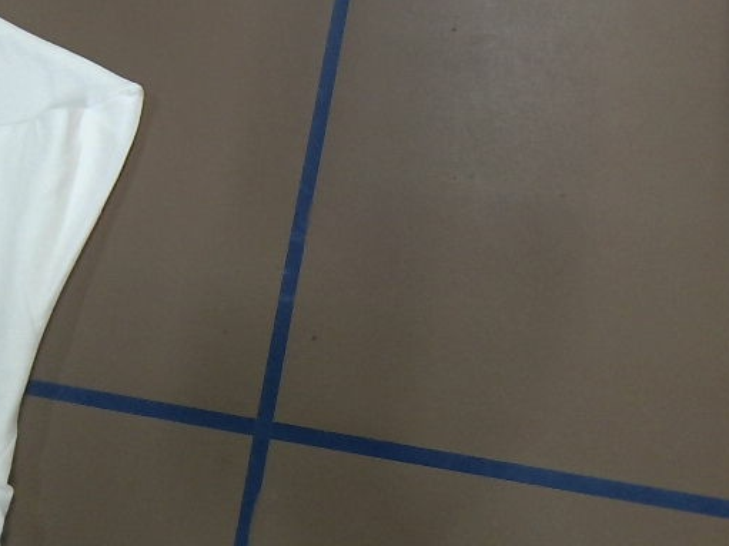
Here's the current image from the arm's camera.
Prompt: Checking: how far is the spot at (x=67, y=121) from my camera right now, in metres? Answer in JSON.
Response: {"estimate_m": 0.425}

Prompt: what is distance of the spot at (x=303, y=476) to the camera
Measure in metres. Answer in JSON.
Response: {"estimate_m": 0.387}

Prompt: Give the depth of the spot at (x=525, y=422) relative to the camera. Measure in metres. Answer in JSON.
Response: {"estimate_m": 0.383}

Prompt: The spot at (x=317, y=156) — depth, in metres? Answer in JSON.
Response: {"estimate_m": 0.414}

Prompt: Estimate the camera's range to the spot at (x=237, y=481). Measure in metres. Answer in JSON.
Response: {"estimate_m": 0.390}

